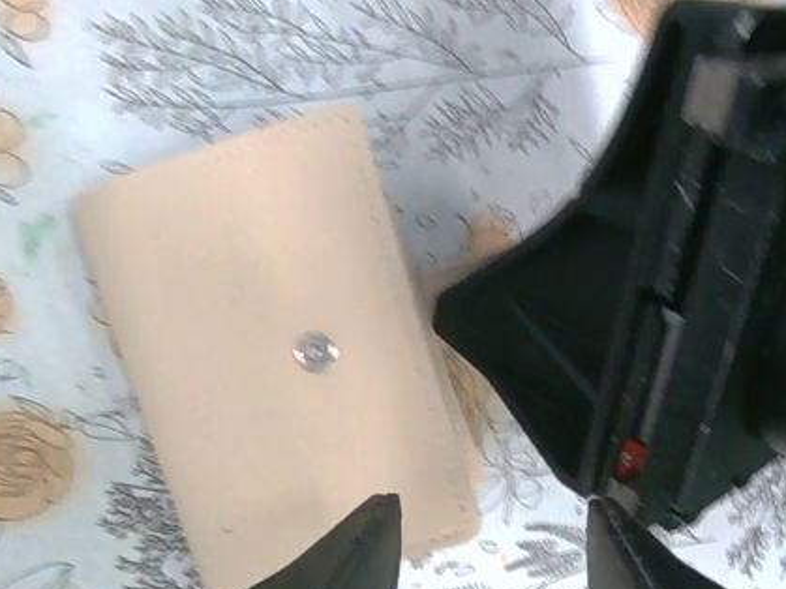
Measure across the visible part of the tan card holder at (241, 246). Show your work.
Physical size: about 7.5 cm
Edges: (143, 409), (427, 312)
Apparent size = sqrt((427 - 143)^2 + (409 - 312)^2) = 300 px
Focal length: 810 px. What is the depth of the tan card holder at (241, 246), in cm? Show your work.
Depth = focal length * physical size / apparent size = 810 * 7.5 / 300 = 20.2 cm
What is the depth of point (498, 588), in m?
0.239
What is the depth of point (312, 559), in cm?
11.1
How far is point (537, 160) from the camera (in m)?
0.256
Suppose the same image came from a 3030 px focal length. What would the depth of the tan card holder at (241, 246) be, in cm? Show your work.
Depth = focal length * physical size / apparent size = 3030 * 7.5 / 300 = 75.8 cm
